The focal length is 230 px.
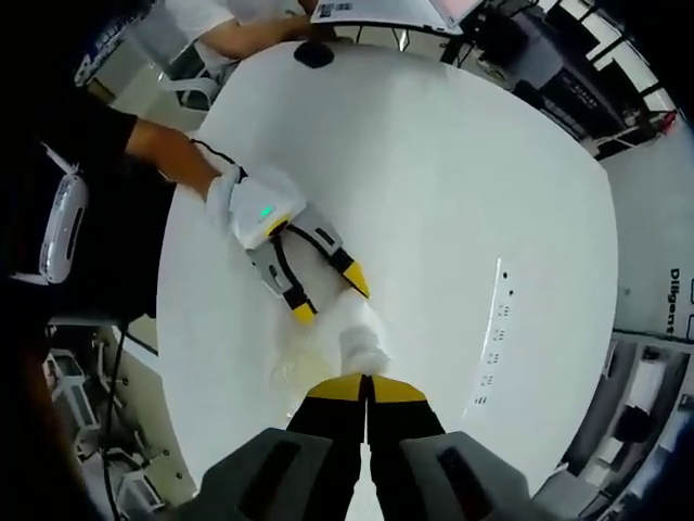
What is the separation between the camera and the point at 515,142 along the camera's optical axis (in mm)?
337

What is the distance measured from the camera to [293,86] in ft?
1.001

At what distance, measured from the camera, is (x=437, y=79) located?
329 millimetres

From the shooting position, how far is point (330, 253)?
25.2cm

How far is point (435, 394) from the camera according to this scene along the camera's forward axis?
0.306 m

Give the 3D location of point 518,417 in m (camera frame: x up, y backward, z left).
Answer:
(-0.320, -0.320, -0.347)

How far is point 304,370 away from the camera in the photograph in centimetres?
29.1

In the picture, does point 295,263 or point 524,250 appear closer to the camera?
point 295,263

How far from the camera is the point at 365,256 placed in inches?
11.96

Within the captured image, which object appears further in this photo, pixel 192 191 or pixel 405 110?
pixel 405 110

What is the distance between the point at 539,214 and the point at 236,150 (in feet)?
1.831

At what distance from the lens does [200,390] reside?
0.899 ft

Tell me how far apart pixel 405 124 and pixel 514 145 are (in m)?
0.245

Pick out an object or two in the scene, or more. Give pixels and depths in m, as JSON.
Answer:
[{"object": "white power strip", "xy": [493, 326], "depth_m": 0.317}]

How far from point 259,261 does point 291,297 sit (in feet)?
0.183

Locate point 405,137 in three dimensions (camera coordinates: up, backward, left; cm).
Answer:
(21.0, -31.5, -7.5)

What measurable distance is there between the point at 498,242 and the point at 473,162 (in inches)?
5.63
